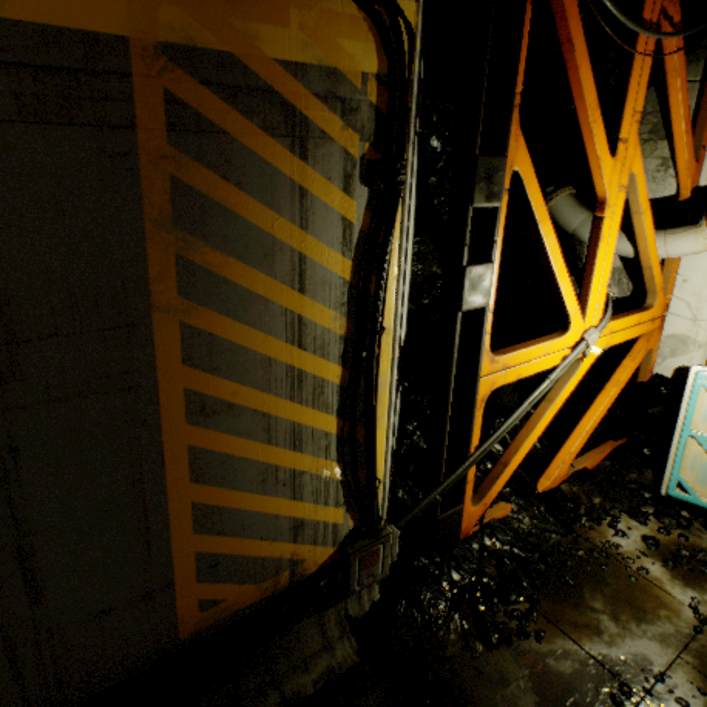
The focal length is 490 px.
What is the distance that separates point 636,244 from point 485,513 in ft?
15.0

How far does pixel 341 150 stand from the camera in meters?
3.58

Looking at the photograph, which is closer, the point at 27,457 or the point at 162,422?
the point at 27,457

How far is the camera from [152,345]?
3.25 metres

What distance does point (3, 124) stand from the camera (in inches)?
93.6

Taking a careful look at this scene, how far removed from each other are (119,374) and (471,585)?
4.79m

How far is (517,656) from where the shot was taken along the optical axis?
5369mm

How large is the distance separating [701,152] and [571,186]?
5.83ft

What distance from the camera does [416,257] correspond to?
6.91 m

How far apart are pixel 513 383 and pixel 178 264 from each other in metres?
6.80

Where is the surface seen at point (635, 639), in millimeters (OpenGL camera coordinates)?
(2956, -2970, -5614)

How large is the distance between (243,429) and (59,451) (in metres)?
1.26

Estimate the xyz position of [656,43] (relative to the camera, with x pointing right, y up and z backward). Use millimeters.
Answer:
(3938, 4039, -6126)

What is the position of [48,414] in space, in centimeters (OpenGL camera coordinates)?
(-186, -36, -303)

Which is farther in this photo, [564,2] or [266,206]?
[564,2]

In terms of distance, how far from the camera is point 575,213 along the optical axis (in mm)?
7950

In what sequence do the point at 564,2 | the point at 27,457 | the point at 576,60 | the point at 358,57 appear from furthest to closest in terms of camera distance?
the point at 576,60 > the point at 564,2 > the point at 358,57 > the point at 27,457

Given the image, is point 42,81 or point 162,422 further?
point 162,422

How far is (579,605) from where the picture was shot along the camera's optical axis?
235 inches

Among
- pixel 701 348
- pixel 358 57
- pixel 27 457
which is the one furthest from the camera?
pixel 701 348

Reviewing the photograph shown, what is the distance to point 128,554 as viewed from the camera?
3.71 meters

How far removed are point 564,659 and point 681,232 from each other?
5.70 metres

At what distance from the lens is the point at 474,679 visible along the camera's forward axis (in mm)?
5130
